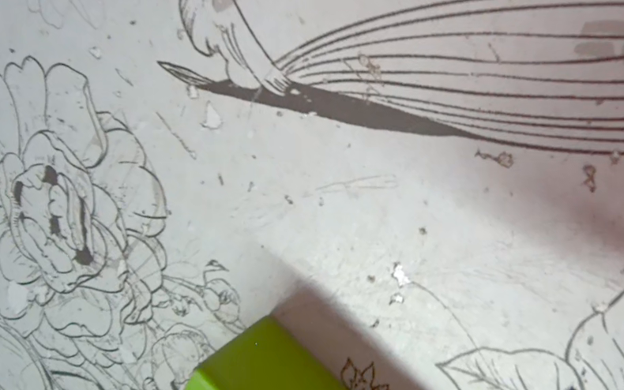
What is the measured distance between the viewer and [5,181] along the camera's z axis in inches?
9.06

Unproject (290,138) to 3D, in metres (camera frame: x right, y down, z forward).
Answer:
(-0.005, -0.015, 0.158)

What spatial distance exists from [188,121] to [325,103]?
4.9 cm

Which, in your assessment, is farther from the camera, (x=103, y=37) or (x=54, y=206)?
(x=54, y=206)

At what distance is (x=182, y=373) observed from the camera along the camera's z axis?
0.20 m

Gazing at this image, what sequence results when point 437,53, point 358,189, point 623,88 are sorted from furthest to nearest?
point 358,189, point 437,53, point 623,88

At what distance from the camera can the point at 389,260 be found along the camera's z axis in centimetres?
14.9

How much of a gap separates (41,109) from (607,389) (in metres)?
0.20

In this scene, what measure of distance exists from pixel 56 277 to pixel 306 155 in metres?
0.12

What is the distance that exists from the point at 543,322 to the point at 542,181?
0.113ft

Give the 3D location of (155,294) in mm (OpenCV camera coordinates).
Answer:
(-50, 30, 201)

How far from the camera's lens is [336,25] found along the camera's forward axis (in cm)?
14.2

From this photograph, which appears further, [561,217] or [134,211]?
[134,211]

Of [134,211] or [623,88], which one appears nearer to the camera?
[623,88]

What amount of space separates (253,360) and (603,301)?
95 mm

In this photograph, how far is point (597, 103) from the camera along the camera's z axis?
4.33 inches

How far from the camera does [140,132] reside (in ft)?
0.62

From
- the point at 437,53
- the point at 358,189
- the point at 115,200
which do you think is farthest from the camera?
the point at 115,200

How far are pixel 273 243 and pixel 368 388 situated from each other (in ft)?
0.16

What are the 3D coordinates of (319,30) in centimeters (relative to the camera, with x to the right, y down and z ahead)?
(0.3, -4.2, 14.5)

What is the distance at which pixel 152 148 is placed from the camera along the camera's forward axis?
0.19 m

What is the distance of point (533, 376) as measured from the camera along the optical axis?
133 mm

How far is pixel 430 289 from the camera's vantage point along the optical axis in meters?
0.14
